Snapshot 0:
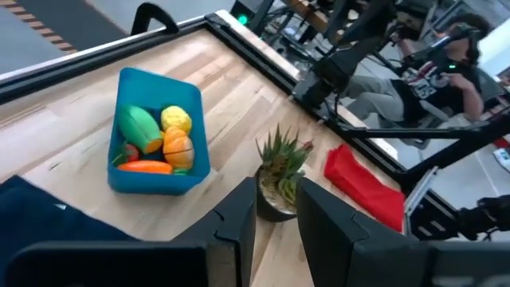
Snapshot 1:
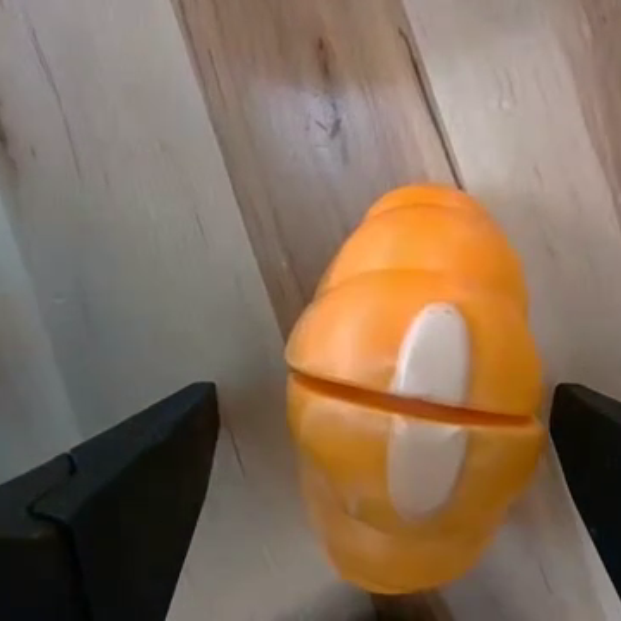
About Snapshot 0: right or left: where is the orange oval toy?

left

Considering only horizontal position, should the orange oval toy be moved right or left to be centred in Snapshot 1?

left

